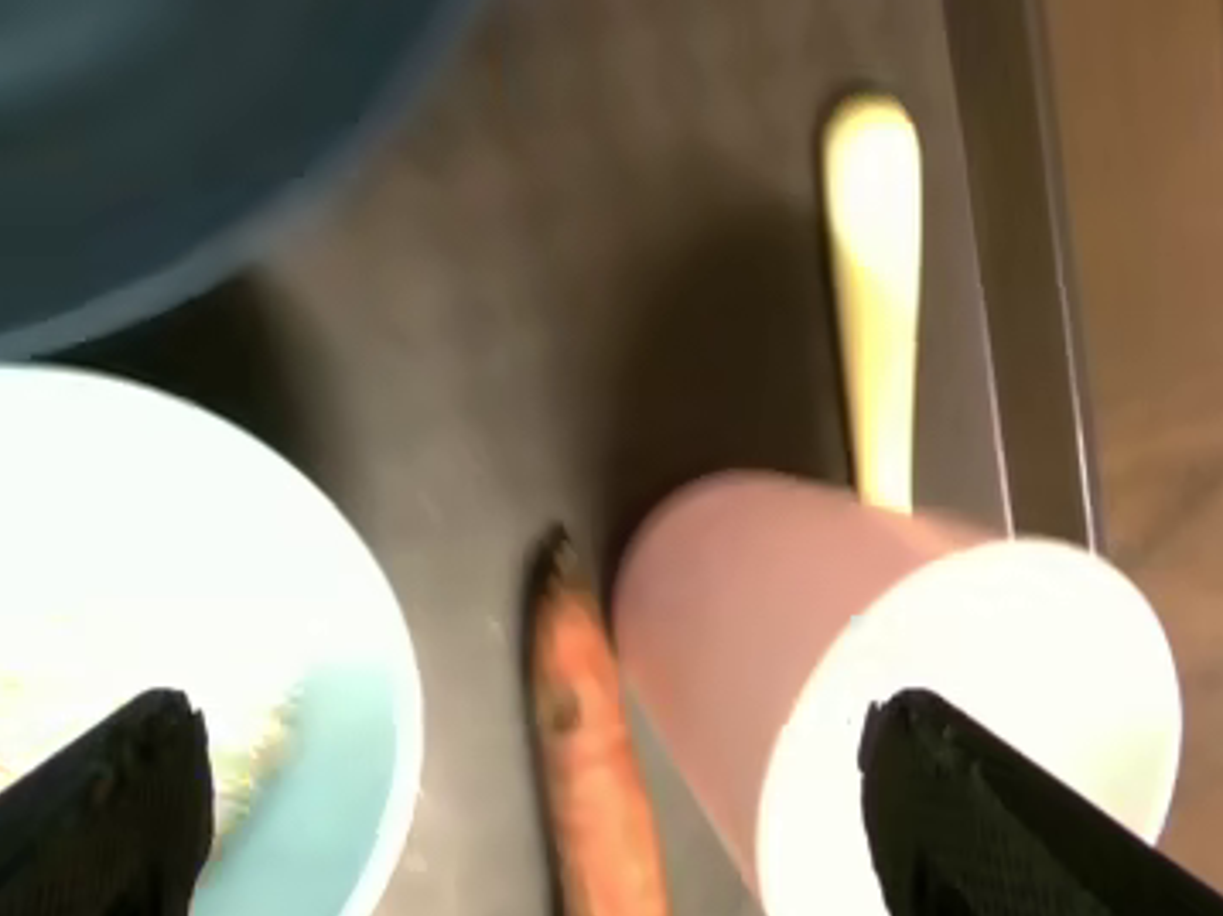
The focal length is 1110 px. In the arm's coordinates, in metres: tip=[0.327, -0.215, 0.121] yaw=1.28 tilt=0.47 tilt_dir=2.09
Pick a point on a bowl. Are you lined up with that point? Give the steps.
Bowl: at (11, 504)
Where the gripper would land: (350, 516)
Error right in the picture: about -0.052 m
Error up in the picture: about -0.002 m
Picture right, in the arm's axes = (cos(yaw), sin(yaw)) = (cos(1.28), sin(1.28)) = (0.287, 0.958)
Picture up, in the arm's axes = (-sin(yaw), cos(yaw)) = (-0.958, 0.287)
Move = error right * picture right + error up * picture up = -0.052 * (0.287, 0.958) + (-0.002) * (-0.958, 0.287) = (-0.013, -0.050) m
Goal = tip + move = (0.327, -0.215) + (-0.013, -0.050) = (0.314, -0.265) m
Distance to move = sqrt((-0.013)^2 + (-0.050)^2) = 0.052 m
Lined up (within 0.02 m)? 0.052 >= 0.02, so no
